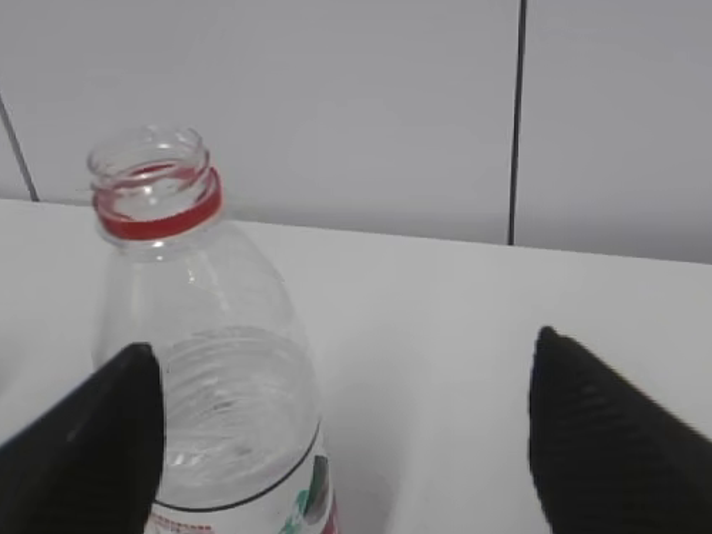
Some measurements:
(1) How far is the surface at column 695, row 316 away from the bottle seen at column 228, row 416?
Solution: approximately 333 mm
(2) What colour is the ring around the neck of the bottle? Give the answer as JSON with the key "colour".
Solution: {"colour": "red"}
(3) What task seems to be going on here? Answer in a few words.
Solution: Reaching to grasp a bottle
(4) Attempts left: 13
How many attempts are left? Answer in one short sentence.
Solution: There are 13 attempts left.
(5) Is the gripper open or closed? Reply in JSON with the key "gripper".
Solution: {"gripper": "open"}
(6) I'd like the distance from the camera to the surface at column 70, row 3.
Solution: approximately 501 mm
